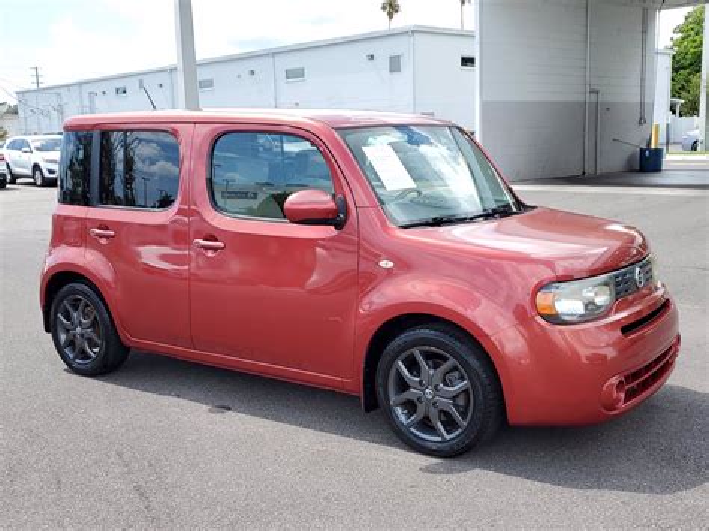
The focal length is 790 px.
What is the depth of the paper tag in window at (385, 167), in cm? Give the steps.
Opposite edges: (375, 144), (403, 190)
Actual span ≈ 30.2 cm
Span in pixels = sqrt((403 - 375)^2 + (190 - 144)^2) = 54 px
Distance = focal length * actual span / span in pixels = 790 * 30.2 / 54 = 441.8 cm
